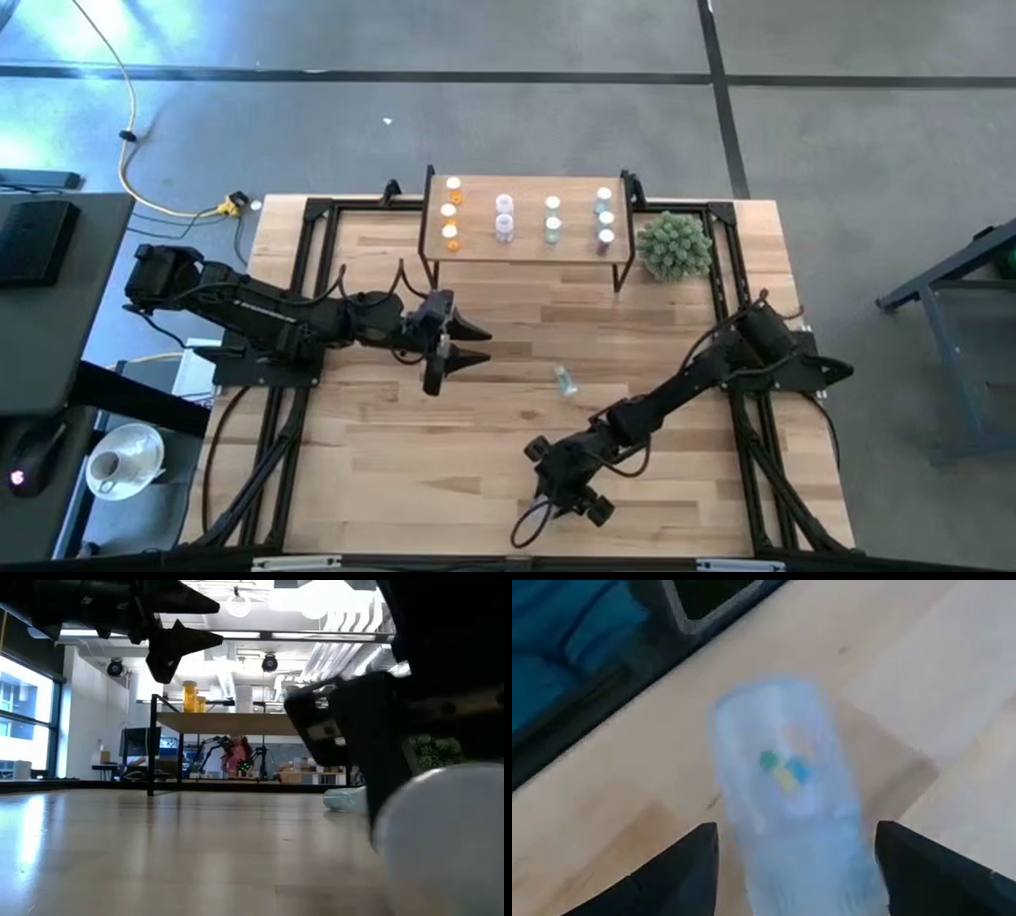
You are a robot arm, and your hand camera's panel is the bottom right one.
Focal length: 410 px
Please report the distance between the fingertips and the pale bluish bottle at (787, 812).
0.5 inches
